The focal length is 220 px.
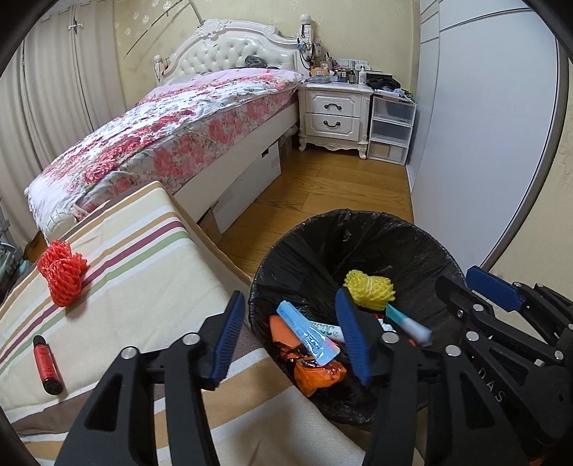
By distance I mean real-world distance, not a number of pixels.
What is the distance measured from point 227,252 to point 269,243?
0.687 feet

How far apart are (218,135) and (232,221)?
1.606ft

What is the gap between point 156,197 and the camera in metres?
0.250

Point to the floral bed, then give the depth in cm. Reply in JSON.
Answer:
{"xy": [170, 130], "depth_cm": 59.9}

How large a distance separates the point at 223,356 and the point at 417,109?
182.0 centimetres

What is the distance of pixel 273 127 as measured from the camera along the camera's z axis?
4.102 ft

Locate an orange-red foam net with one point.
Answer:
[61, 272]

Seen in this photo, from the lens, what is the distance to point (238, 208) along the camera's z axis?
1164mm

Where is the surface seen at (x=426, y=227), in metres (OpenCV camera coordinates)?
(0.609, -0.029, 0.832)

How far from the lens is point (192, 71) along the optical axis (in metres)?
1.757

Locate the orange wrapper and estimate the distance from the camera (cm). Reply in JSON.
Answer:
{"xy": [316, 374], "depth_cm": 17.4}

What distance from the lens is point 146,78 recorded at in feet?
6.463

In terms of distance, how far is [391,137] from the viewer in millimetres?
1434

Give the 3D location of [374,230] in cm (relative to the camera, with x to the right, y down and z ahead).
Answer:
(13.1, -0.4, 31.5)

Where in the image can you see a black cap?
[52, 386]

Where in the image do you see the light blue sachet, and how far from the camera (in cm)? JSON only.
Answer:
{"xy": [309, 334], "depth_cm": 20.3}

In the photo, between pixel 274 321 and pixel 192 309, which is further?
pixel 274 321

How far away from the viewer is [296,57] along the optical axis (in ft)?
4.828

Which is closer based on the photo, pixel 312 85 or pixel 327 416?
pixel 327 416

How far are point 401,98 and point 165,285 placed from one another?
1.670 metres

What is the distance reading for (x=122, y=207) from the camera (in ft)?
0.821
